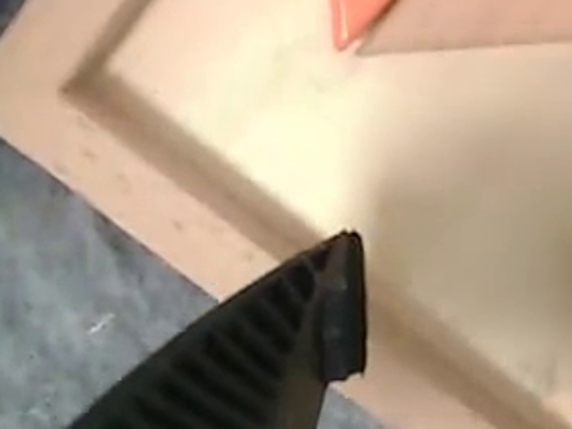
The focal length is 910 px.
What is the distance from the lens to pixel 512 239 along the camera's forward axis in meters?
0.13

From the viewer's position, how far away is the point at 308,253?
0.12 metres

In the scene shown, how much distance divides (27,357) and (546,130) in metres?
0.08

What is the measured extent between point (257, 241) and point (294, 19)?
0.102 ft

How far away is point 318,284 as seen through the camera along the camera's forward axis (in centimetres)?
11.4

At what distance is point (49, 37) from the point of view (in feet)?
0.41

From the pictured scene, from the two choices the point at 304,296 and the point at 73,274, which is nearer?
the point at 304,296

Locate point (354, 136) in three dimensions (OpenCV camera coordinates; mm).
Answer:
(9, -11, 126)

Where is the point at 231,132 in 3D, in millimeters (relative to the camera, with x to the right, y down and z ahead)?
(-8, -11, 129)

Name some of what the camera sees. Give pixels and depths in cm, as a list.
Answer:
- square wooden tray (51, 92): 12.6 cm

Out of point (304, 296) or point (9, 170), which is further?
point (9, 170)

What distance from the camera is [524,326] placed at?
0.428 feet

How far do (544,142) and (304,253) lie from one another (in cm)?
3.6

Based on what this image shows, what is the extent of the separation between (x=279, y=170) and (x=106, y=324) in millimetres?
36

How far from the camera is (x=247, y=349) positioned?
0.11m

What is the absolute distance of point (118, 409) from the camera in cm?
9.8

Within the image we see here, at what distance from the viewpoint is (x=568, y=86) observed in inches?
4.67
